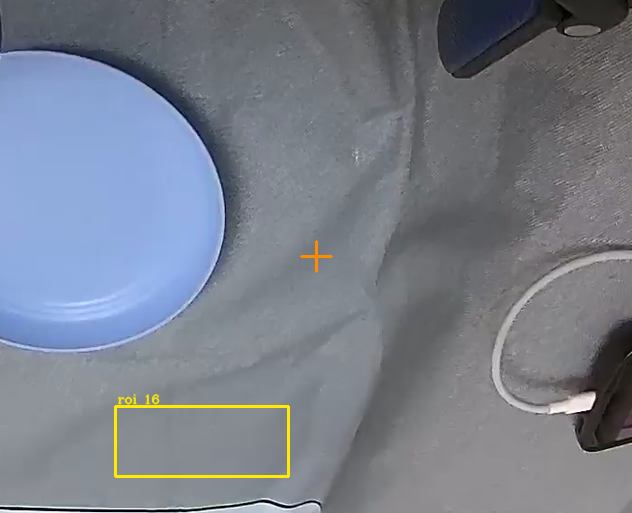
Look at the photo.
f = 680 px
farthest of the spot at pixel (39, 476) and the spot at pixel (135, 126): the spot at pixel (39, 476)
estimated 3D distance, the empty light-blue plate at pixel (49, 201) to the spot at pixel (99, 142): 4.9 cm
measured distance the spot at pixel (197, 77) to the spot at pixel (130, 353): 20.4 cm
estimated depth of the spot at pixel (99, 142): 34.4 cm
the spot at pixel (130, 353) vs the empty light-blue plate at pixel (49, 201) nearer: the empty light-blue plate at pixel (49, 201)
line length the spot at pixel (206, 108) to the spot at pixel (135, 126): 3.9 cm
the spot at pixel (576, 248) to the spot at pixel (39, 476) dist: 46.3 cm
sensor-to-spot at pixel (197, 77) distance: 33.6 cm
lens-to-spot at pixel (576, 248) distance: 26.5 cm
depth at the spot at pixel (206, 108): 34.7 cm
